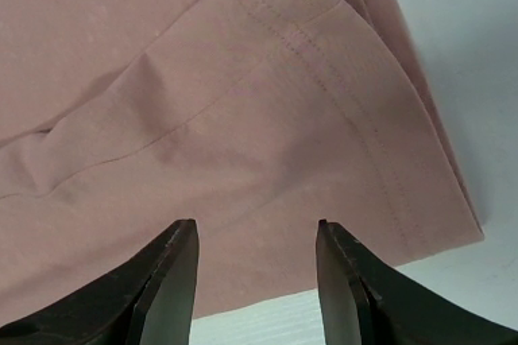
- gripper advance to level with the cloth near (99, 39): 87 mm
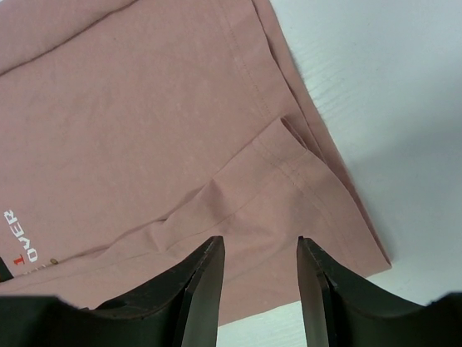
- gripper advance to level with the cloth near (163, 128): 121 mm
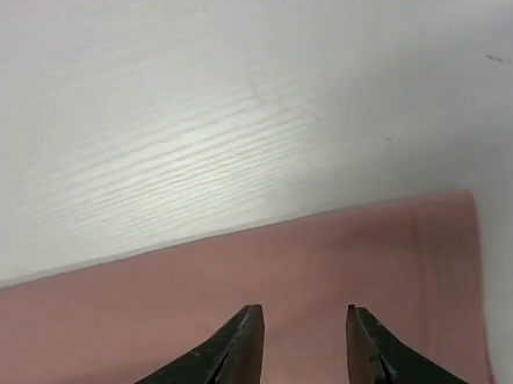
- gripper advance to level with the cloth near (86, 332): 37 mm
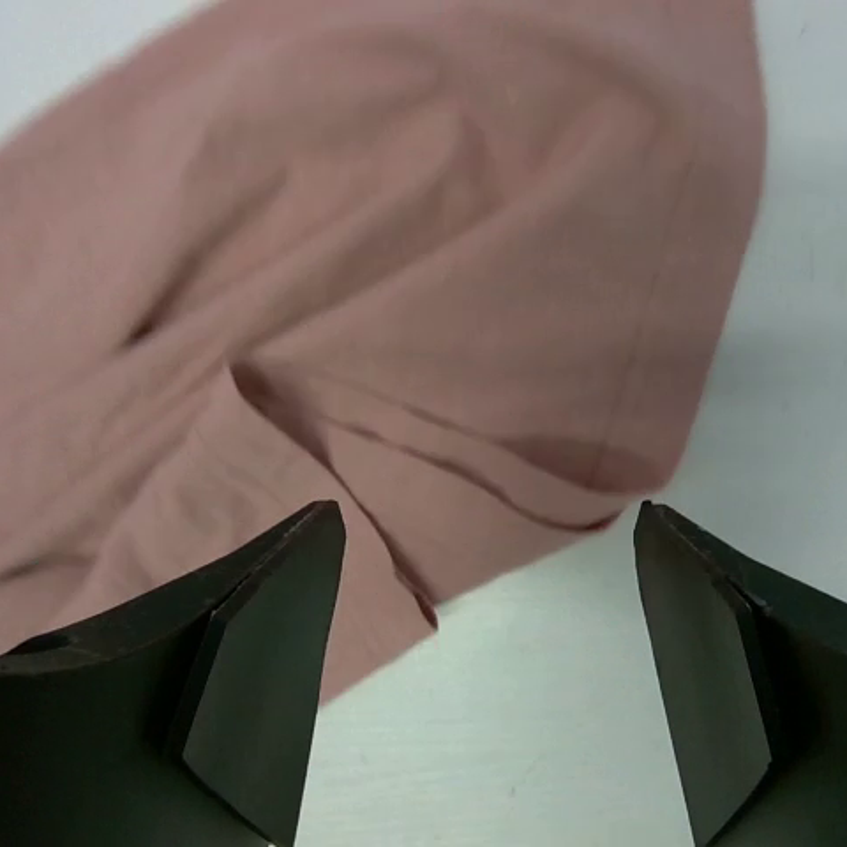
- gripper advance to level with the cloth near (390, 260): 106 mm
